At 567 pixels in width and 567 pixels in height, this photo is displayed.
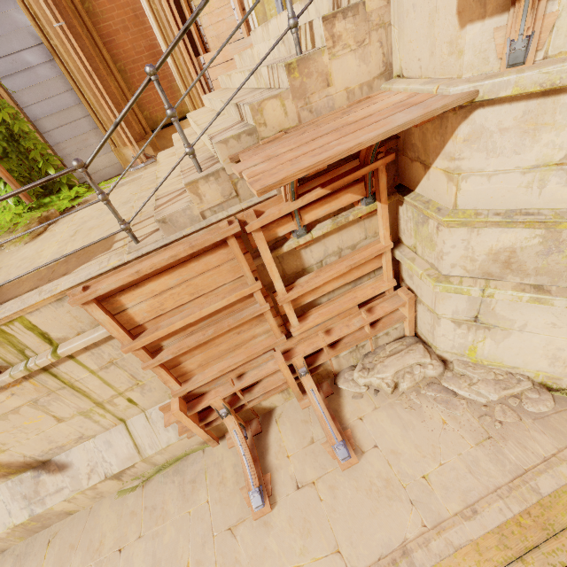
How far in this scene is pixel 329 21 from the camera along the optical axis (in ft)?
8.98

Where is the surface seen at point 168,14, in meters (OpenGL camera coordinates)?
(-2.49, 5.84, -6.15)

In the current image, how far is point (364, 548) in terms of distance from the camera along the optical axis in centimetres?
350

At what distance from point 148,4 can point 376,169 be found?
6.79 metres

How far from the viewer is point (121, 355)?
3947mm

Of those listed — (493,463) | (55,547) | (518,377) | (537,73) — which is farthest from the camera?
(55,547)

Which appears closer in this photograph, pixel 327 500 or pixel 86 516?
pixel 327 500

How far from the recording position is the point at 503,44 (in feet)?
7.07

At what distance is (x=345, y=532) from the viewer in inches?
144

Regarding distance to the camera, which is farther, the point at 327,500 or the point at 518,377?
the point at 518,377

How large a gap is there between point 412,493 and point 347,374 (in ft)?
6.11

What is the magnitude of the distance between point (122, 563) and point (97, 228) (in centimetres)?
511

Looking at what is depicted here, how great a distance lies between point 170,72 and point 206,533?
31.5 ft

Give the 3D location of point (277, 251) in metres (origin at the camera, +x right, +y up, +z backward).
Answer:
(-0.08, 0.43, -3.73)

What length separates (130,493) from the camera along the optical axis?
15.9 feet

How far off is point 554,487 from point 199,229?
5.22 metres

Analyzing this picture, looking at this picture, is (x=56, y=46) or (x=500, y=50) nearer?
(x=500, y=50)

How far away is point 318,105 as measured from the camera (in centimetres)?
312

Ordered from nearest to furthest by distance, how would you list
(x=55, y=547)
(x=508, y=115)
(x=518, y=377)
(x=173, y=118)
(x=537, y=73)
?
1. (x=537, y=73)
2. (x=508, y=115)
3. (x=173, y=118)
4. (x=518, y=377)
5. (x=55, y=547)

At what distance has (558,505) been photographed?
3.28 m

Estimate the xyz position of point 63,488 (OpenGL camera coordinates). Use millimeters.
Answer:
(-3543, -3301, -4562)

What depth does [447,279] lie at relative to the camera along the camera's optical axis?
12.0 ft

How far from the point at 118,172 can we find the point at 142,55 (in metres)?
2.81
